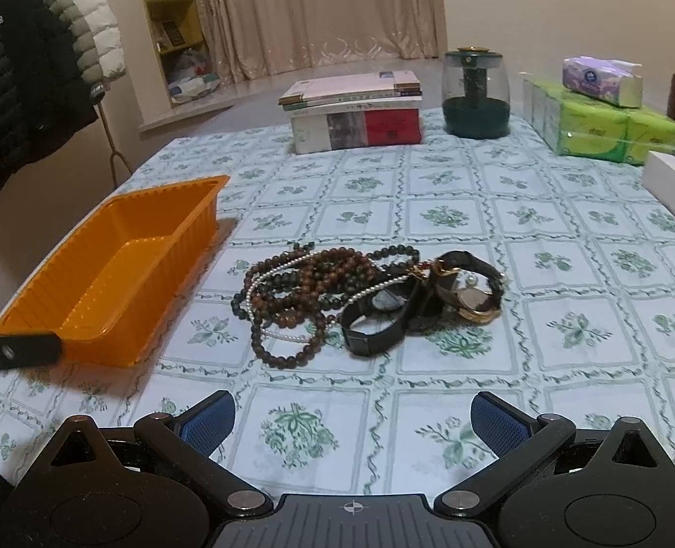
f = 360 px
Where along the depth axis is the spot at pixel (565, 147), counting from the camera, in meters? Just the number.
0.471
how far apart the spot at pixel (468, 350) and the spot at pixel (565, 147)
In meters, please. Just the number.
0.441
Which one's further back, the spot at pixel (444, 283) or the spot at pixel (83, 272)?
spot at pixel (83, 272)
Is the spot at pixel (311, 478) nearer to the camera than the spot at pixel (468, 350), or the other way round?
spot at pixel (311, 478)
